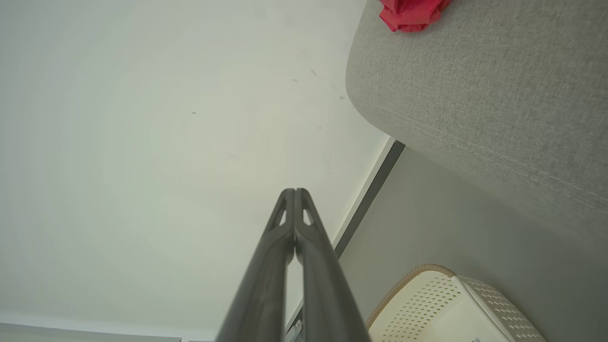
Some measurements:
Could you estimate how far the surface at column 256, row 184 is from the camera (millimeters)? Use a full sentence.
Measured from the camera, the surface at column 256, row 184 is 688 millimeters away.
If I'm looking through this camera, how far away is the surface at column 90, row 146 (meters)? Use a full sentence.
Looking through the camera, the surface at column 90, row 146 is about 0.552 meters away.
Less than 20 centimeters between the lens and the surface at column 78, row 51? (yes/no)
no
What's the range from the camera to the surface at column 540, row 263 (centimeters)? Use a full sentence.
The estimated depth of the surface at column 540, row 263 from the camera is 36.7 centimeters.
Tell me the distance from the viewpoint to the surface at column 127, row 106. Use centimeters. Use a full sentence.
In camera coordinates, the surface at column 127, row 106 has a depth of 52.4 centimeters.
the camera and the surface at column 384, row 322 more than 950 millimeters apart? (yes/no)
no
